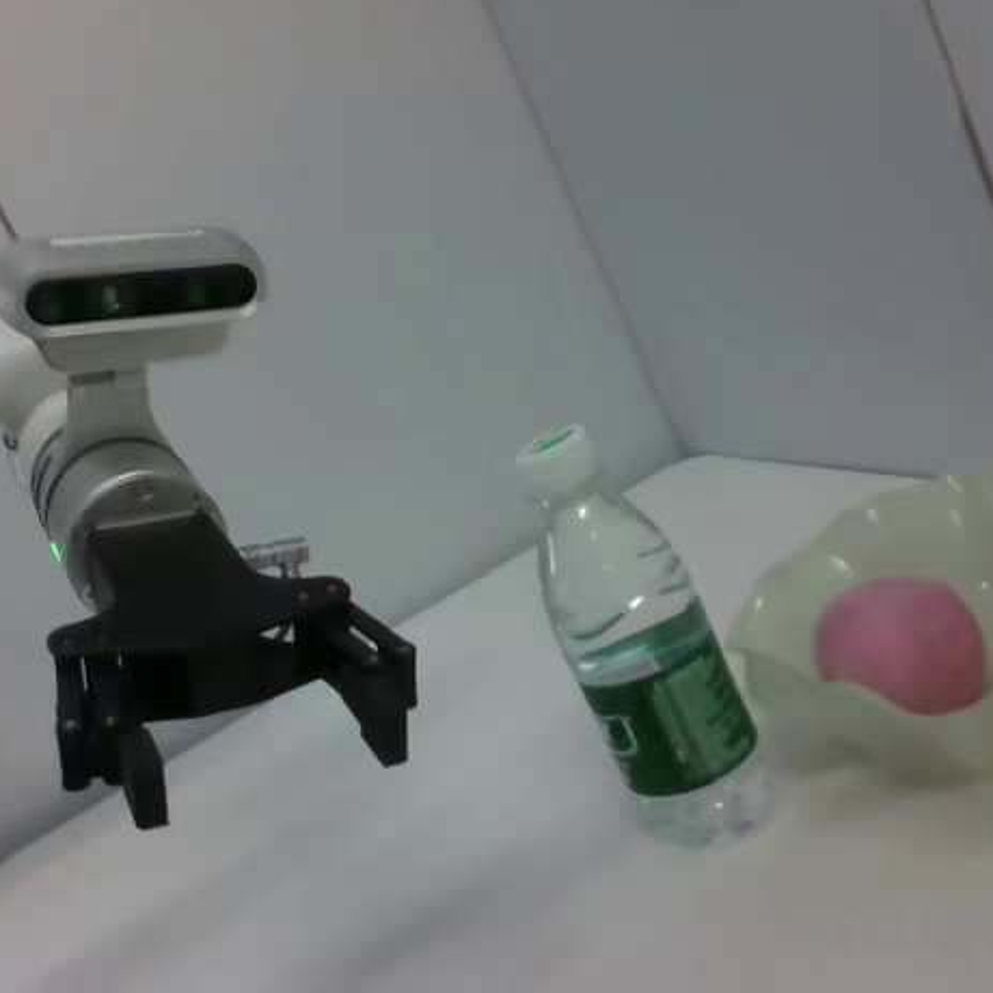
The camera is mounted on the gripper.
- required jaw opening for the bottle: 2.2 inches
